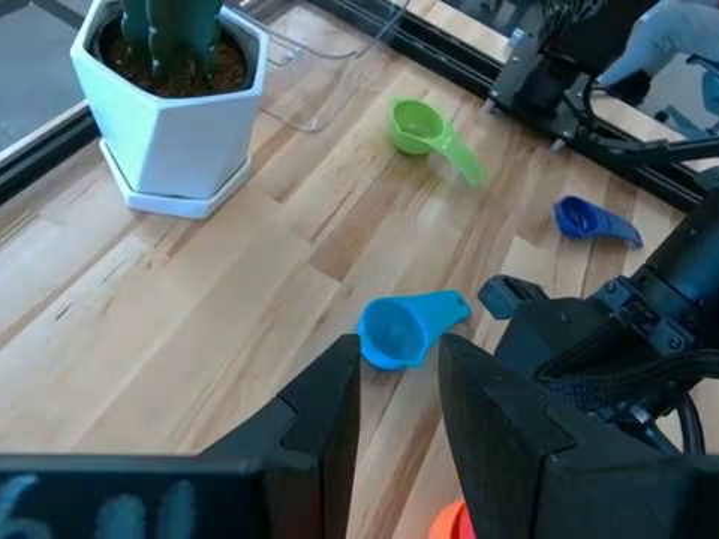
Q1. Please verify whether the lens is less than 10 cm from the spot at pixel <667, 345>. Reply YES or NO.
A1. NO

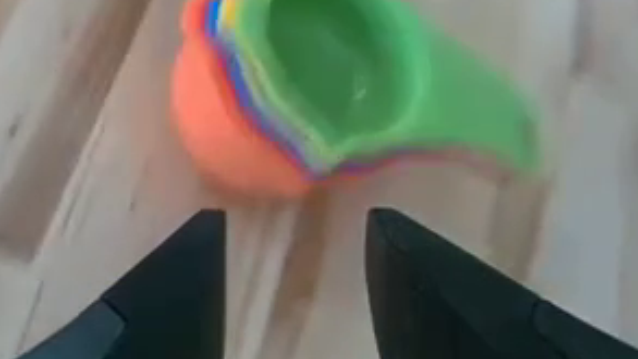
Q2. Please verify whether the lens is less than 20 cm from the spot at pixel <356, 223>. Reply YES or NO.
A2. NO

